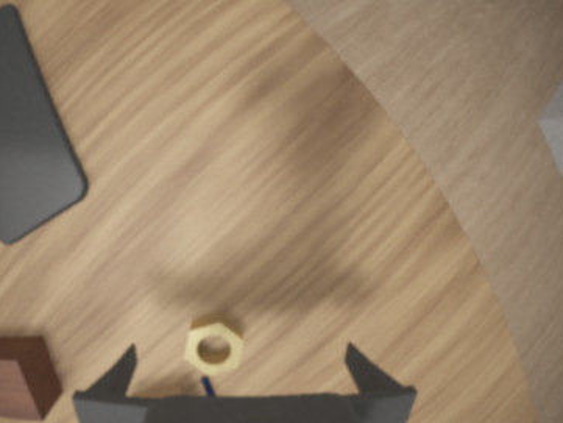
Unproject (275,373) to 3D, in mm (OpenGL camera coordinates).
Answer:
(-1, -108, -206)

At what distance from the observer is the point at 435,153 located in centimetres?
102.4

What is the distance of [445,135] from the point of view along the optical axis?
3.364 ft

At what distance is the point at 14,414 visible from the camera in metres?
0.14

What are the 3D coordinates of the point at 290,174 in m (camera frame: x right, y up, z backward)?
(0.006, 0.022, -0.195)

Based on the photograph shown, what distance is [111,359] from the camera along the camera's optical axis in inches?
7.30

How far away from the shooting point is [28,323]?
172 millimetres

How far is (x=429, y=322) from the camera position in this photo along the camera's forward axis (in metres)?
0.22

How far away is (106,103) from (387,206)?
183 millimetres

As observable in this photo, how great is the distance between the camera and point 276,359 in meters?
0.20

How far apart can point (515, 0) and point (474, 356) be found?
5.336ft

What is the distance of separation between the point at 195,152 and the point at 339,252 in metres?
0.10

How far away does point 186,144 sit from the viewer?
0.18 meters

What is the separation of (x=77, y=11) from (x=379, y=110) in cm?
20.4
